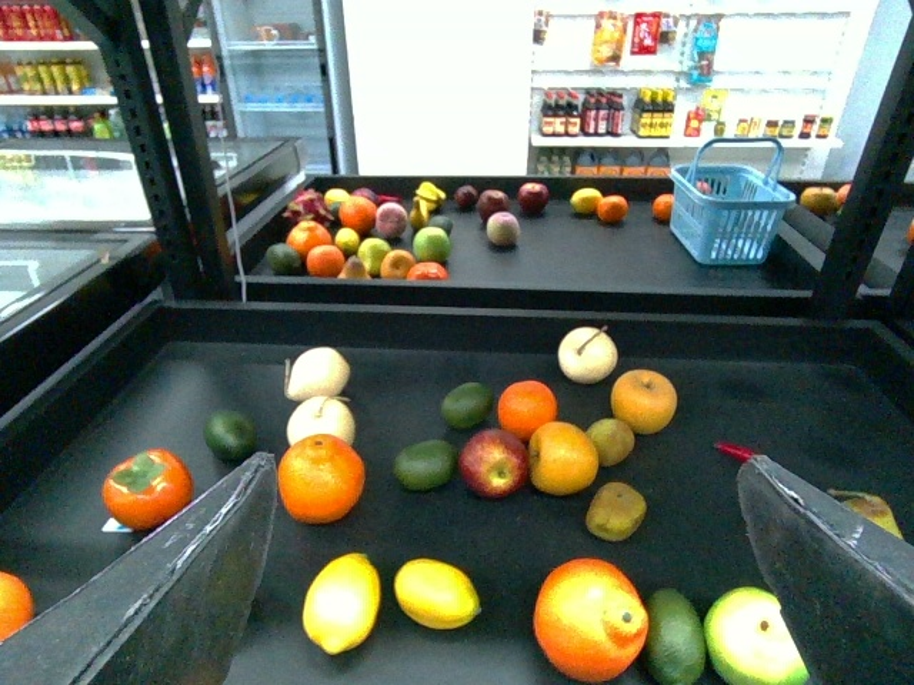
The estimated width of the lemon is 78 millimeters.
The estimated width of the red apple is 78 millimeters.
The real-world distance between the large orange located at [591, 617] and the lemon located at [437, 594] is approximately 139 millimeters.
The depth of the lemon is 514 millimeters.
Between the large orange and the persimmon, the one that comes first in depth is the large orange.
